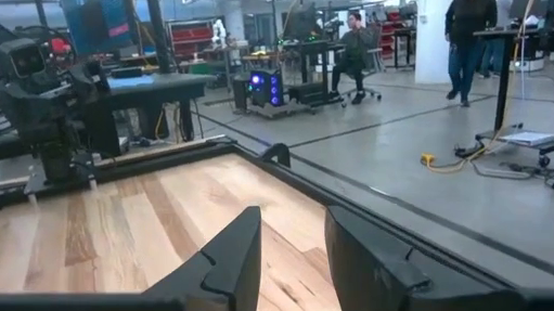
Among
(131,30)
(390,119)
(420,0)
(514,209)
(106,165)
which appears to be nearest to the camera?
(106,165)

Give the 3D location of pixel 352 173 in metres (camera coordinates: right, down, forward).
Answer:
(0.596, 0.146, 2.820)

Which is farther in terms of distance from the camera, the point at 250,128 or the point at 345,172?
the point at 250,128

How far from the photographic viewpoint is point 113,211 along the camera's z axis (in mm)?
567

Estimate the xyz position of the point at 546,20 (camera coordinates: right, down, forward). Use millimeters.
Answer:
(1814, -912, 2446)

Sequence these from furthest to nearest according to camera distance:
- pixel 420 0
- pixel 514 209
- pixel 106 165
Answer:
pixel 420 0 > pixel 514 209 > pixel 106 165

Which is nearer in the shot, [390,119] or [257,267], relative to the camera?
[257,267]

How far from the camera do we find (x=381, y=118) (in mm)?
4248

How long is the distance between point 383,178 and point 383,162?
34.1 cm

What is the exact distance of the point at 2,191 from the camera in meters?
0.62

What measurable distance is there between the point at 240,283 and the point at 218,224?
0.45 meters

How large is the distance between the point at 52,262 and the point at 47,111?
8.95 inches

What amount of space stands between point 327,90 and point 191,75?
3.85 m

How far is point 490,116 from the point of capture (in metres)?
3.94

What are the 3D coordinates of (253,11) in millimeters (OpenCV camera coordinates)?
(-356, -2116, 5152)

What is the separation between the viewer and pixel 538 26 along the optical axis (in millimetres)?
2495

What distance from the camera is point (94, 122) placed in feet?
3.28

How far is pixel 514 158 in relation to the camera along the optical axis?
284.2 cm

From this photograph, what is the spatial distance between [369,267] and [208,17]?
5376 millimetres

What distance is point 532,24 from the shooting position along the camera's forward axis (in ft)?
8.34

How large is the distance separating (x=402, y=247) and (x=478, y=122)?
4274 mm

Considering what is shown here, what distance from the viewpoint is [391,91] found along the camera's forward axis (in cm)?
549.6

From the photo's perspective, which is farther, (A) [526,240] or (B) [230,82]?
(B) [230,82]
